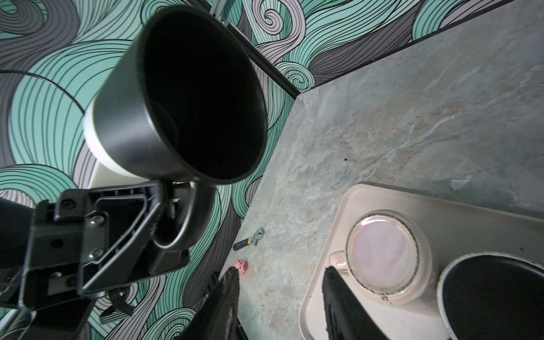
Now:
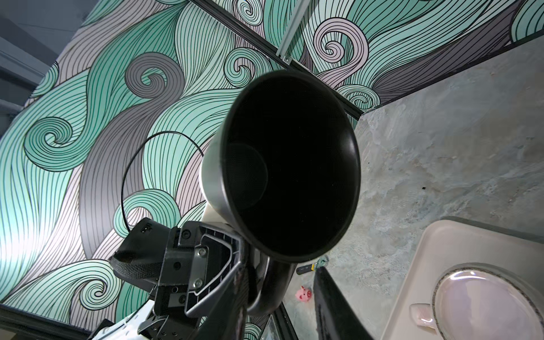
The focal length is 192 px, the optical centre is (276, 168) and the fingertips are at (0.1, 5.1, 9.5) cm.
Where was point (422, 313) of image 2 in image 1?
[338, 259]
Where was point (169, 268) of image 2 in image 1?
[43, 248]
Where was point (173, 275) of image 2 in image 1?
[52, 255]
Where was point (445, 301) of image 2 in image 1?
[355, 244]
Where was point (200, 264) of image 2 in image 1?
[96, 234]
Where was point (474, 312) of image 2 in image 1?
[374, 247]
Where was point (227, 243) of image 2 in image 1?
[138, 195]
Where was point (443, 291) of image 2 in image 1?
[354, 236]
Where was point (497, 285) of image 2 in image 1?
[391, 223]
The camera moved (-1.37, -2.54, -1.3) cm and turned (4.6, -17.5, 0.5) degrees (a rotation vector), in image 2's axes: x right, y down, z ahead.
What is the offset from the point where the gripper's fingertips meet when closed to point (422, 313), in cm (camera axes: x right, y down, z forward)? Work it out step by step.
In image 1: (338, 259)
Lens distortion: small, but non-square pixels can throw off triangulation
Estimated depth: about 20.8 cm
Right of the camera: about 15.9 cm
Down from the camera: about 14.8 cm
From the fingertips = (right, down, depth) - fingertips = (15.9, 14.8, 20.8) - (0.1, 5.1, 9.5) = (15.8, 9.7, 11.3) cm
Between the fingers? no
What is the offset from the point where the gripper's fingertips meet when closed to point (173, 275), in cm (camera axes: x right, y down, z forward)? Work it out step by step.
In image 1: (52, 255)
Lens distortion: small
Without the rotation = (52, 255) rotated by (-4.6, 17.5, -0.5) degrees = (152, 252)
Disparity in y = 252 - 275 = -23 px
Pixels from centre = 252 - 168 = 84 px
Depth = (focal length * move down - pixels from centre * move ahead) / disparity = (192 * (-2.54) - 84 * (-1.3)) / (-23) = (-487.68 - (-109.2)) / (-23) = -378.48 / (-23) = 16.5 cm
Right of the camera: about -9.0 cm
Down from the camera: about 8.7 cm
From the fingertips = (right, down, depth) - fingertips = (-9.0, 8.7, 16.5) - (0.1, 5.1, 9.5) = (-9.1, 3.6, 7.0) cm
Between the fingers? no
